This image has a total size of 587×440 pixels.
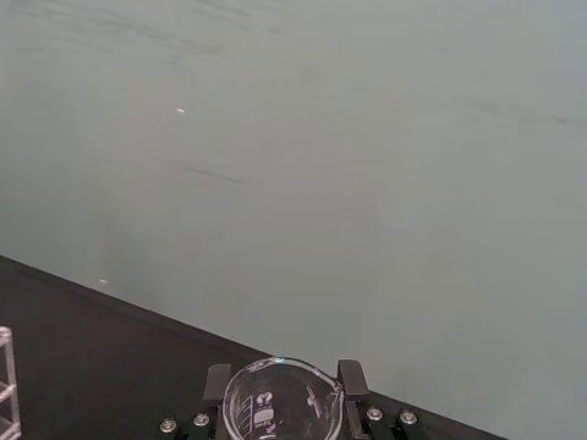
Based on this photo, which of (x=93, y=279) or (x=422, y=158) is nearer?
(x=422, y=158)

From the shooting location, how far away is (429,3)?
1.824 feet

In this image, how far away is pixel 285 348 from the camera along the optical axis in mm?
837

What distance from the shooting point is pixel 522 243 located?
63.6cm

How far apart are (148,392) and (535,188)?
51.1 centimetres

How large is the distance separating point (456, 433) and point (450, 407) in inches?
20.33

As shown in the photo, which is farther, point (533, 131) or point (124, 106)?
point (124, 106)

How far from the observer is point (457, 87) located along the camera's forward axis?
0.583 m

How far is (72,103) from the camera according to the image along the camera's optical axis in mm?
750

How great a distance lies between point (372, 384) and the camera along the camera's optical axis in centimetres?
81.8

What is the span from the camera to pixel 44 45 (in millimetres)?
724

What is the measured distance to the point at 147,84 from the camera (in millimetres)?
702

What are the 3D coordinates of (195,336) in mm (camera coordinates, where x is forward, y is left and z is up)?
(363, 75, -89)

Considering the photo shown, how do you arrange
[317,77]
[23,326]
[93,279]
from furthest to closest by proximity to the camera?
[93,279], [317,77], [23,326]

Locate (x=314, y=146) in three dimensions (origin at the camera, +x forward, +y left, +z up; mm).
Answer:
(667, -29, 102)

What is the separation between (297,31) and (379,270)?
1.163ft

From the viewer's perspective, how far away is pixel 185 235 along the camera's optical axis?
79.2 cm

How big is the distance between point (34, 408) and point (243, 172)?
1.574 ft

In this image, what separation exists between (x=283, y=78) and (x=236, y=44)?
7.9 cm

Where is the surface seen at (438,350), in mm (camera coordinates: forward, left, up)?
(748, -220, -199)

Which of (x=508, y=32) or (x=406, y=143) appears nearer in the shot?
(x=508, y=32)

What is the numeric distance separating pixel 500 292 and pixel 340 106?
335mm

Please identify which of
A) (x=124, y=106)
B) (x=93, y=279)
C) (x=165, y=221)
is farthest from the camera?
(x=93, y=279)
